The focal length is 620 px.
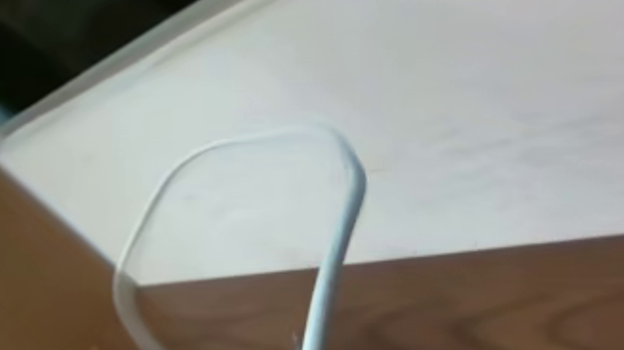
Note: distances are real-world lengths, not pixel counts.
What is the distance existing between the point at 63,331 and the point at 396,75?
0.779 metres

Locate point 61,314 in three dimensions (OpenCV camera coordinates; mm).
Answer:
(-433, 242, 1039)

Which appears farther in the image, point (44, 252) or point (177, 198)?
point (44, 252)

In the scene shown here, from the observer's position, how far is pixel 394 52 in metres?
0.548

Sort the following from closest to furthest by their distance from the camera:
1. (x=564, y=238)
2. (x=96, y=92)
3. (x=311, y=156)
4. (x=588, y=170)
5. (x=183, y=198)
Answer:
1. (x=588, y=170)
2. (x=564, y=238)
3. (x=311, y=156)
4. (x=96, y=92)
5. (x=183, y=198)

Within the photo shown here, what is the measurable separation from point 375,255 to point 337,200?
10.0 cm

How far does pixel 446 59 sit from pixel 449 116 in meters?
0.063

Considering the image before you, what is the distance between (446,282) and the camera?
686 millimetres

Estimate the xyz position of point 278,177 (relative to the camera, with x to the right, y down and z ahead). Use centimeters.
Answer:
(-4.1, 0.4, 74.2)

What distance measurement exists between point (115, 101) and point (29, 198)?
39.2cm

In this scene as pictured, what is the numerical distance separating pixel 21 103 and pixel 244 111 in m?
0.515

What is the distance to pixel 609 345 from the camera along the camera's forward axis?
51.9 cm

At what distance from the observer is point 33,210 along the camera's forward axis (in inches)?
41.07

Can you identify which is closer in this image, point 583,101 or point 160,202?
point 583,101

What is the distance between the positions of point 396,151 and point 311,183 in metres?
0.131

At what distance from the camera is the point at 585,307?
22.03 inches

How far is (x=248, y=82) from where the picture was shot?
0.646 m

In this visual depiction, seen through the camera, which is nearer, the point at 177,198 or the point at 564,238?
the point at 564,238

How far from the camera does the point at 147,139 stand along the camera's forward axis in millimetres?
796

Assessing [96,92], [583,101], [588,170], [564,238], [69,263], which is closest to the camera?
[583,101]

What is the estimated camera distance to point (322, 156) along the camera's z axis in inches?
26.84

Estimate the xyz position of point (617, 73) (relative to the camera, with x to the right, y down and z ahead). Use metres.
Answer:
(0.232, -0.077, 0.482)

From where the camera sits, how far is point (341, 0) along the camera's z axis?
1.746ft
